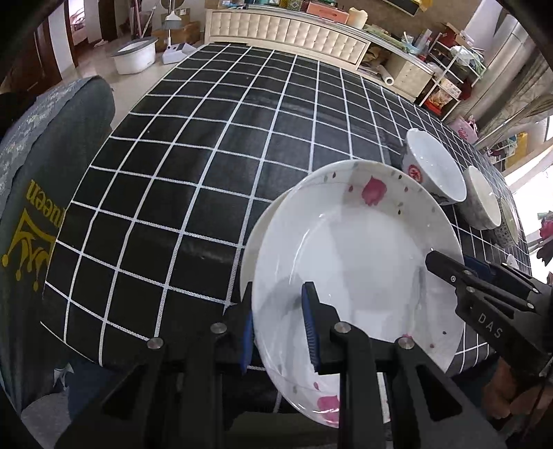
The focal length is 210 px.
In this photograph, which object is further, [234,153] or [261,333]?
[234,153]

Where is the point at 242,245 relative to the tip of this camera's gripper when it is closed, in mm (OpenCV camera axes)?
(-29, -24, 36)

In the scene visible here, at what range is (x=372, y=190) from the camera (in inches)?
5.37

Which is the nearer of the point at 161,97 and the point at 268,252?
the point at 268,252

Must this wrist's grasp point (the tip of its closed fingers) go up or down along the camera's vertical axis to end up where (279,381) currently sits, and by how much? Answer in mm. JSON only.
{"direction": "down", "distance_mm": 31}

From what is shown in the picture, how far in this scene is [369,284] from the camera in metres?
0.132

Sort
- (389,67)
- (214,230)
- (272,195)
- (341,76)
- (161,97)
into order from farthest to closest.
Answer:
(389,67) → (341,76) → (161,97) → (272,195) → (214,230)

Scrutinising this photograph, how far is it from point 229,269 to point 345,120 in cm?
25.2

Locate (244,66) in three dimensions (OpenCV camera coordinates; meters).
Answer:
(-0.059, -0.284, 0.279)

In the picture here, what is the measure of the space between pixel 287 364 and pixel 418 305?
0.110m

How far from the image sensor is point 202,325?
13.6cm

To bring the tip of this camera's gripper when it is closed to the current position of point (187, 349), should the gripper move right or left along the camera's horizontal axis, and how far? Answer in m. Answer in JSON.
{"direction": "left", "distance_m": 0.031}

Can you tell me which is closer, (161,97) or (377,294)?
(377,294)

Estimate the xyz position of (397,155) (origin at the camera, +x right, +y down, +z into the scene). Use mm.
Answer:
(172, -110, 259)

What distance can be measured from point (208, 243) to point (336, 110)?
0.840 feet

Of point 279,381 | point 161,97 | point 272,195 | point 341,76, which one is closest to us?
point 279,381

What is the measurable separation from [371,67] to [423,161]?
5.233 ft

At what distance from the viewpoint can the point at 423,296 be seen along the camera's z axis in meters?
0.129

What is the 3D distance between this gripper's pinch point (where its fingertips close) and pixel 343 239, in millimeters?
52

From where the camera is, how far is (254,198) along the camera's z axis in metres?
0.184

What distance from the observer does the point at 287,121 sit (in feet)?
0.767

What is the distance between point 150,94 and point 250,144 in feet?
0.620

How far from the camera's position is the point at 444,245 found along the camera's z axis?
127 mm

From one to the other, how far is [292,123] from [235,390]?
0.906ft

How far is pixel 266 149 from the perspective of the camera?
0.209 metres

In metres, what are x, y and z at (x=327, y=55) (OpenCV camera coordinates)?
(0.333, -1.224, 1.072)

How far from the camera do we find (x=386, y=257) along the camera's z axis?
0.138 metres
